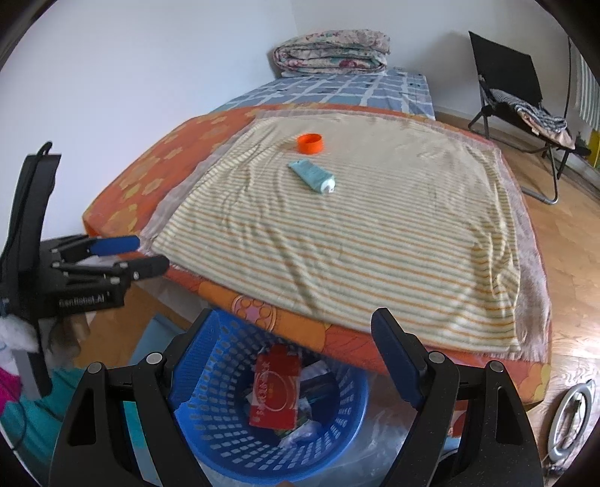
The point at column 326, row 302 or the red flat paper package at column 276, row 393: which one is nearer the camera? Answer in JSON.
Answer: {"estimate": "point at column 326, row 302"}
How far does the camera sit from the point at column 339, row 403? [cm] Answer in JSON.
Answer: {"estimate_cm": 35.0}
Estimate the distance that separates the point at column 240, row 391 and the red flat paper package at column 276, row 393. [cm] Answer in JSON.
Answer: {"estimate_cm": 12.2}
